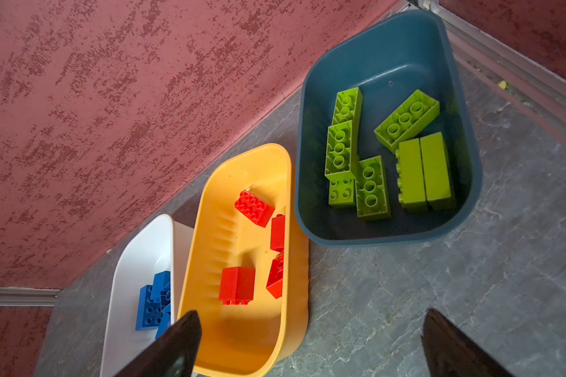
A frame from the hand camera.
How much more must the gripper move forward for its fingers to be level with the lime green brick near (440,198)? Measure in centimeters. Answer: The lime green brick near (440,198): 11.5 centimeters.
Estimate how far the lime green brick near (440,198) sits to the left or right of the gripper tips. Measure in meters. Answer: It's 0.120 meters to the right.
